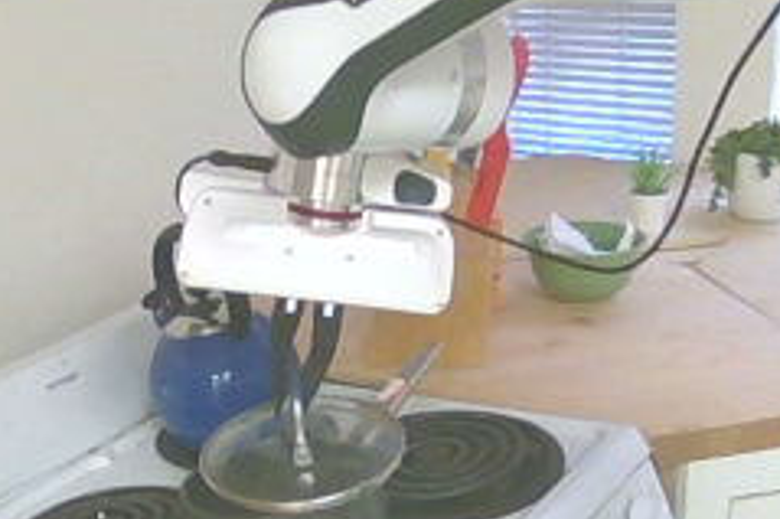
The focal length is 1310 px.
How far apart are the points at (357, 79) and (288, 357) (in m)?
0.29
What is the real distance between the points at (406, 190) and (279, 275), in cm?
11.0
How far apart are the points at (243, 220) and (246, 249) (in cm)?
2.1
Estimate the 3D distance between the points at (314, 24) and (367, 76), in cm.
4.6
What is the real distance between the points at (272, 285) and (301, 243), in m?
0.04
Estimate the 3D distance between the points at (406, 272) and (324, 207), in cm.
8.5
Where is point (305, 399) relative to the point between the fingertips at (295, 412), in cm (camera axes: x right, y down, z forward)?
0.7, -1.0, -1.6
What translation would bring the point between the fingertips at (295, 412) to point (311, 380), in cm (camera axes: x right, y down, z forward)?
1.2, -2.4, -2.2
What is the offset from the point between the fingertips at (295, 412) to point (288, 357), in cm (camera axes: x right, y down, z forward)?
-0.5, -4.1, -2.9
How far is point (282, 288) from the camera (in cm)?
94.2
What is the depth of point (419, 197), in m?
0.91
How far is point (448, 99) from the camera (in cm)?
78.9
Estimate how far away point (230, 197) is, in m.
0.92
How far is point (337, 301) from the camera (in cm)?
94.8
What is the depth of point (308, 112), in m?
0.75
